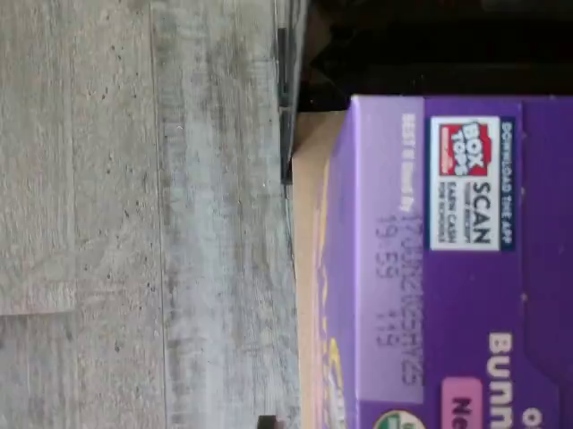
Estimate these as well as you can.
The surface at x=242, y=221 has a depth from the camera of 37.3 cm.
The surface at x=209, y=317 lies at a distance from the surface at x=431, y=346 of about 28.6 cm.
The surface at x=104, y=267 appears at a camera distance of 36.7 cm.
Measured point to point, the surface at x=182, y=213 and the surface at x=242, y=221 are 4.1 cm apart.
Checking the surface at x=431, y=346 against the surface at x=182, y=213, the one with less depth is the surface at x=431, y=346.
